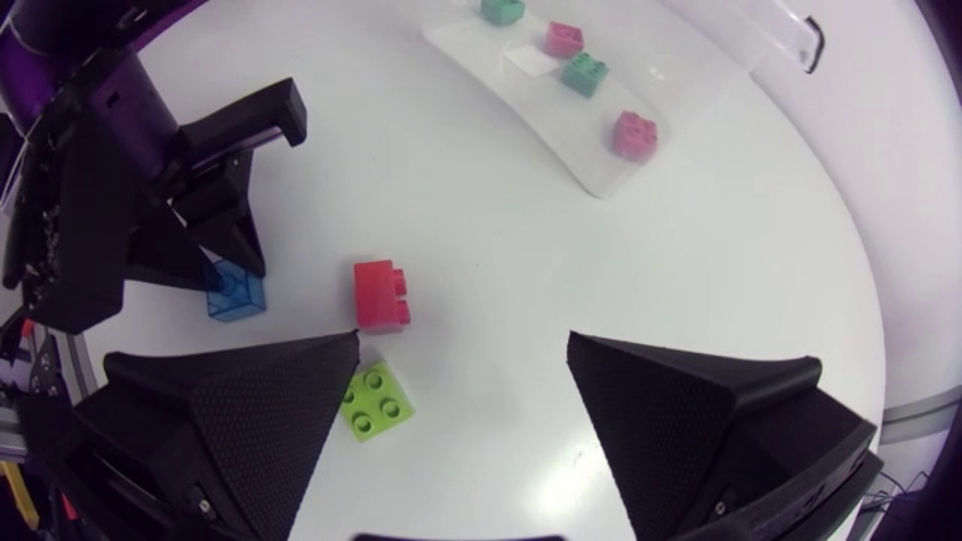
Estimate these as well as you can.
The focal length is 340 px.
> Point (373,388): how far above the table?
Its height is 2.1 cm.
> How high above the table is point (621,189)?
Its height is 0.0 cm.
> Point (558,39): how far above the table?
Its height is 2.4 cm.
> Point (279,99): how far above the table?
It's 10.7 cm up.
